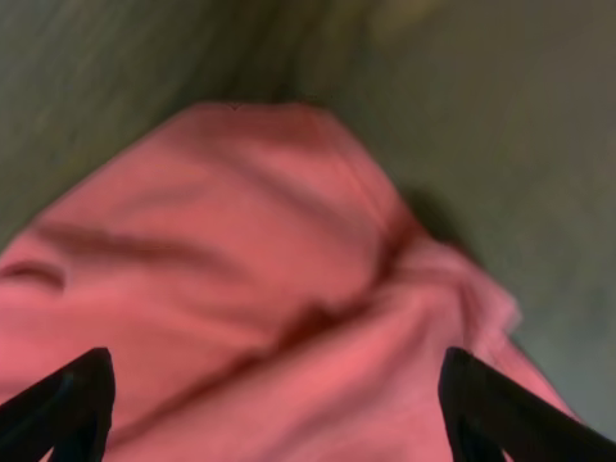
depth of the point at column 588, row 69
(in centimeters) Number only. 20.4
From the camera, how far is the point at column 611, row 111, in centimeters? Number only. 20.5
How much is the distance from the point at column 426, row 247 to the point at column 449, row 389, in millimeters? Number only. 117
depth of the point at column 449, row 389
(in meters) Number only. 0.100
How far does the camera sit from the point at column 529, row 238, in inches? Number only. 8.2
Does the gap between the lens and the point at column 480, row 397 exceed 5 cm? Yep.
